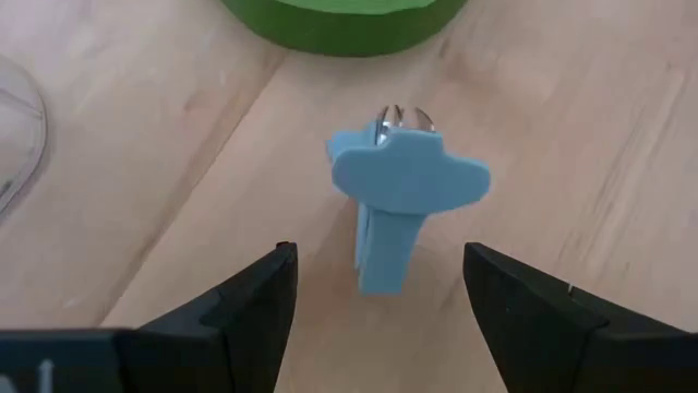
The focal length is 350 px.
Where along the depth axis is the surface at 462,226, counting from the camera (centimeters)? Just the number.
13.6
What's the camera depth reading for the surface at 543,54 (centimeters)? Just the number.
14.9
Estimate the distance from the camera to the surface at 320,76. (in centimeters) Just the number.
13.4
